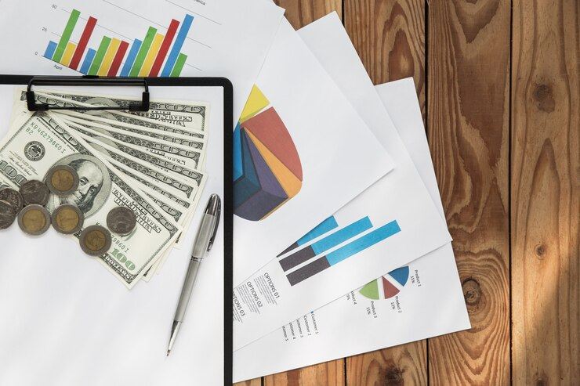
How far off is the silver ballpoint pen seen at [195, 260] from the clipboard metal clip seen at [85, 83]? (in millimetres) 170 millimeters
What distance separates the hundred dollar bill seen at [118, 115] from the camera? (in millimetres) 678 millimeters
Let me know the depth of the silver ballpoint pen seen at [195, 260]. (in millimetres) 677 millimeters
